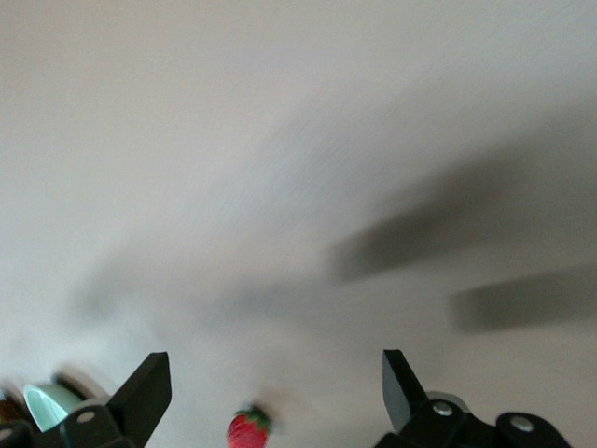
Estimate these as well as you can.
**Question:** Q: in the end effector's frame, how should the end effector translate to align with the red strawberry at pixel x=249, y=428 (centimeters)? Number only. Positive means right and up.
**Answer:** (-2.6, -10.1)

**Question:** If we only count the gripper's forward direction, how far is the red strawberry at pixel x=249, y=428 from the fingertips (centimeters)? Number only.
**Answer:** 8.9

